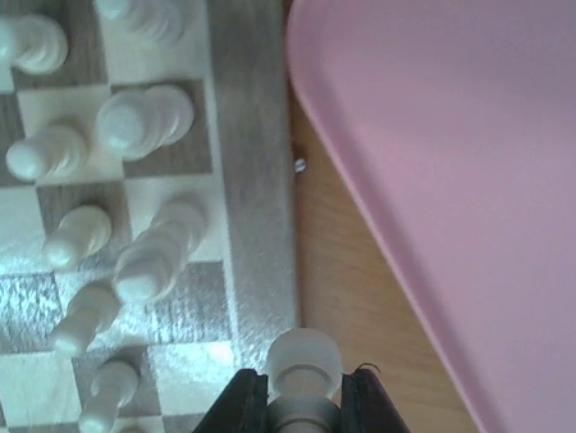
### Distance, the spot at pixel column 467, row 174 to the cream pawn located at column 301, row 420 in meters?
roughly 0.137 m

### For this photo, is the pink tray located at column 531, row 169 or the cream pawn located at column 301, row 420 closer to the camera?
the cream pawn

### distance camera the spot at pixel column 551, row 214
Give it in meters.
roughly 0.195 m

